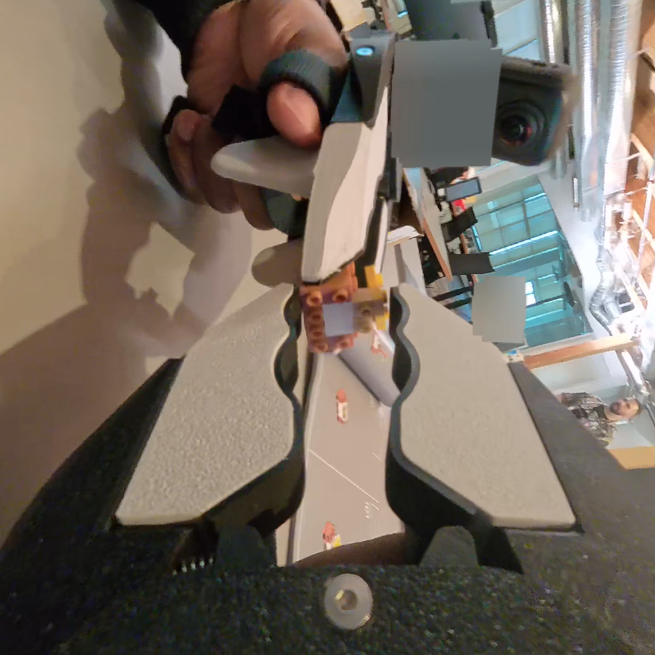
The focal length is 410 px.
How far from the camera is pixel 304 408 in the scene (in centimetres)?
27.6

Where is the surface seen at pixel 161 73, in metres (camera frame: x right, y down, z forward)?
(-0.096, -0.147, 0.239)

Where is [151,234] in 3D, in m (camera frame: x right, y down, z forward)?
(-0.083, -0.044, 0.197)

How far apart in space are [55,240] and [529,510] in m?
0.170

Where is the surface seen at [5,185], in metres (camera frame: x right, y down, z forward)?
(-0.109, -0.048, 0.144)

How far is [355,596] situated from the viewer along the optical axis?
0.173ft

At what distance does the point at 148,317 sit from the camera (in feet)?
0.597

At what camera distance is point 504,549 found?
0.199 feet

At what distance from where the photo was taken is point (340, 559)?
233 millimetres

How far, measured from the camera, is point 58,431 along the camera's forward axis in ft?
0.451

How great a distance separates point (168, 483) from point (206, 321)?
15.3 centimetres

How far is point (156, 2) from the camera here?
209 mm

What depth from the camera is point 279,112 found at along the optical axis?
0.139 meters

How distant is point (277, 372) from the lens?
0.093 m
